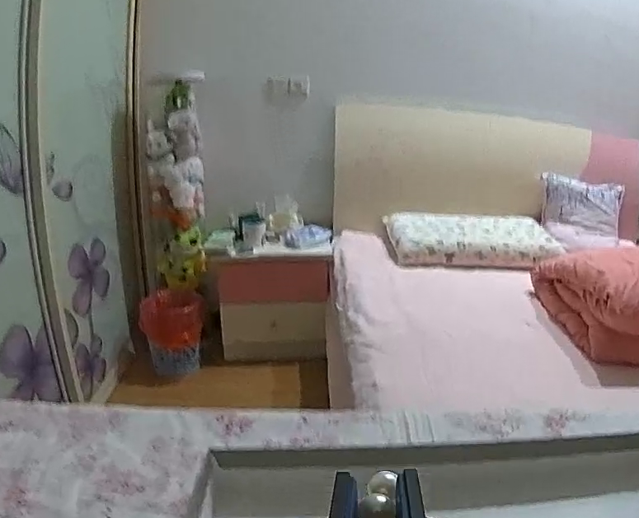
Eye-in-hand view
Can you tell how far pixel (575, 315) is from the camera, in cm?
128.5 centimeters.
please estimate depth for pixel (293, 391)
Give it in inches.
72.6 inches.
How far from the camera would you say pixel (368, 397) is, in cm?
101.2 centimeters.
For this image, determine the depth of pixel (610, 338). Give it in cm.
109.7 centimeters.
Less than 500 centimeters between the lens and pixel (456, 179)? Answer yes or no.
Yes.
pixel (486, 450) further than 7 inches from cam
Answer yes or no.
Yes.
